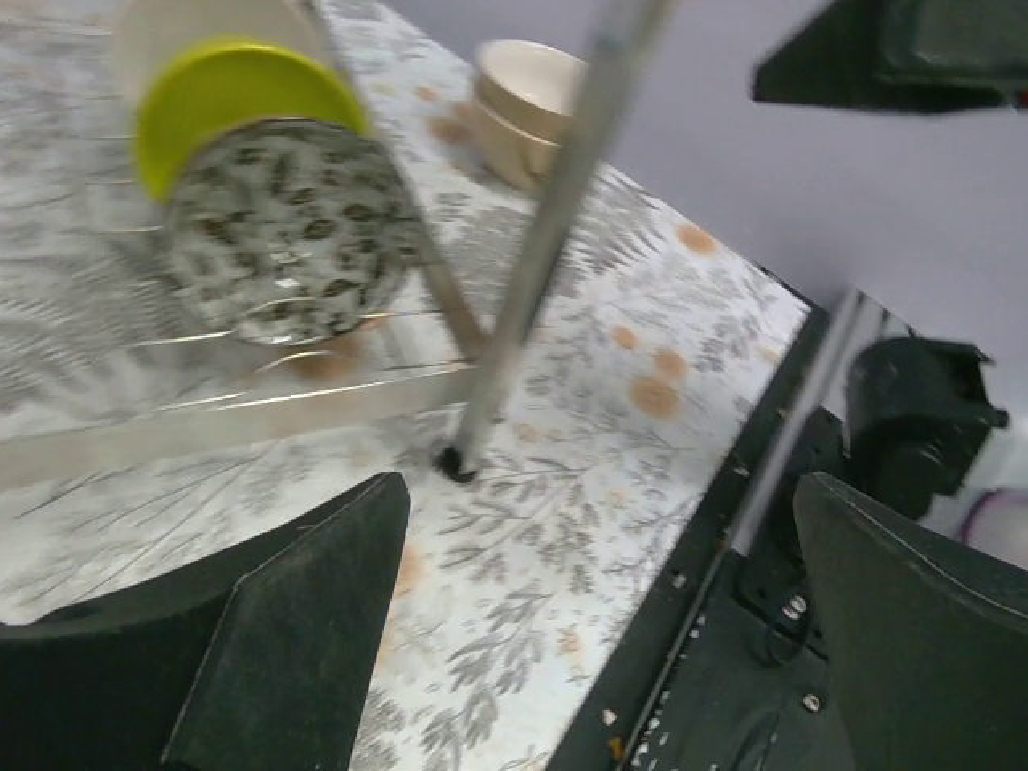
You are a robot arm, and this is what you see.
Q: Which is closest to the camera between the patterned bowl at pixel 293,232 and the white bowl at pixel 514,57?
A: The patterned bowl
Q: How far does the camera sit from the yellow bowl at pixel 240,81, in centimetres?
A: 30.8 centimetres
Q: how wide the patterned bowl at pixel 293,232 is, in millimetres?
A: 118 millimetres
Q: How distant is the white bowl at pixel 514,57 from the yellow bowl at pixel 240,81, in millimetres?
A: 288 millimetres
